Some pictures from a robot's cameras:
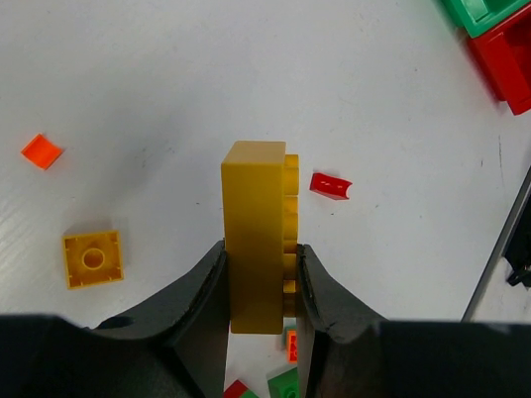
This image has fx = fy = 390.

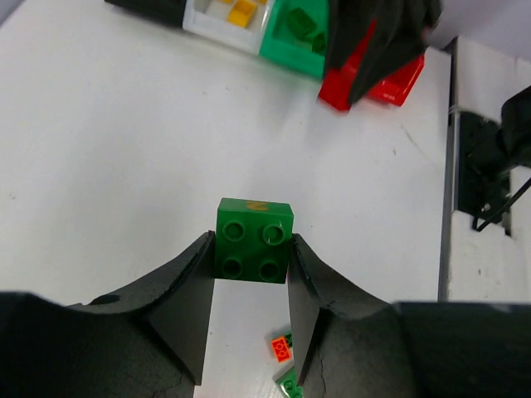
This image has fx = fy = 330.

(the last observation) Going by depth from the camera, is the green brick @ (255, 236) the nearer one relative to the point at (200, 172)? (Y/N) Y
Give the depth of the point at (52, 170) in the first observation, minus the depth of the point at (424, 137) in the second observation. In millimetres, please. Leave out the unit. -292
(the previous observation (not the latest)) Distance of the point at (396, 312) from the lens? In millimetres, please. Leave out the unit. 396
